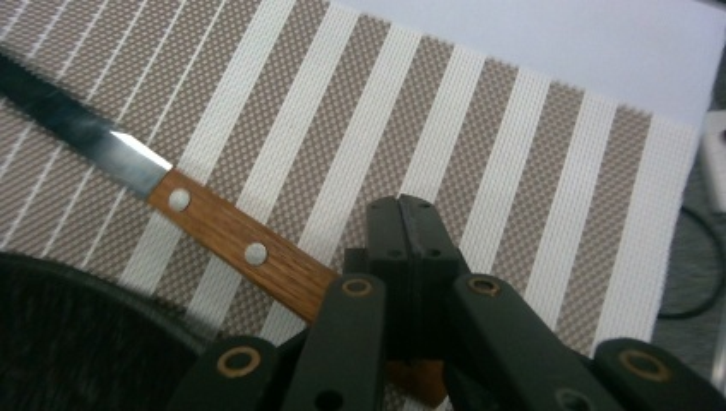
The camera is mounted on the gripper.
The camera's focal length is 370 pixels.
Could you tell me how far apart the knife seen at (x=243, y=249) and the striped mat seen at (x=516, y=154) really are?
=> 0.086 m.
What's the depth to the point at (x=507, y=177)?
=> 0.114 m.
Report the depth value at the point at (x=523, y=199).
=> 0.113 m.
